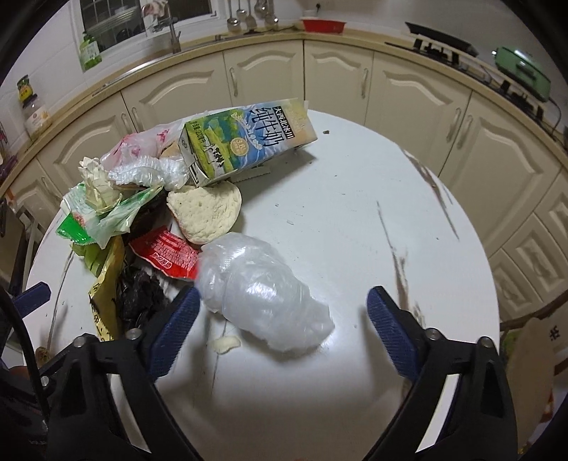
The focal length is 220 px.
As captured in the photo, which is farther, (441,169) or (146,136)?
(441,169)

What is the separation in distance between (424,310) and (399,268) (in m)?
0.036

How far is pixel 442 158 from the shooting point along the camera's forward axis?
25.21 inches

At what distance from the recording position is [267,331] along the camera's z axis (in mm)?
92

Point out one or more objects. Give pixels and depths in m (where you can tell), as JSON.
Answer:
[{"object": "clear bag", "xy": [262, 294]}, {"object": "carton", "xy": [245, 141], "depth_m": 0.160}]

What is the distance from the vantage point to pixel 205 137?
0.143 meters

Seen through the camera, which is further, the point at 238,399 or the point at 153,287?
the point at 153,287

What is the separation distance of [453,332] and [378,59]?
0.907 m

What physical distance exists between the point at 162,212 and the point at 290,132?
0.140 meters

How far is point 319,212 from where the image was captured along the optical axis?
17.6 cm

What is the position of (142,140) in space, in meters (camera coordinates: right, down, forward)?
(-0.140, -0.090, 0.175)

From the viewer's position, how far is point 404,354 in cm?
6.5

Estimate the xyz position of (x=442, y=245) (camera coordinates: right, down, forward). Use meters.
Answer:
(0.133, 0.013, 0.147)

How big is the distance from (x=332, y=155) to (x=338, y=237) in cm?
10.6

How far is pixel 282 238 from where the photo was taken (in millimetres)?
163

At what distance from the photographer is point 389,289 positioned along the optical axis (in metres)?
0.132

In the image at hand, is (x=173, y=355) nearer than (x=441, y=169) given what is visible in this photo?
Yes

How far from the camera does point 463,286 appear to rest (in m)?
0.123
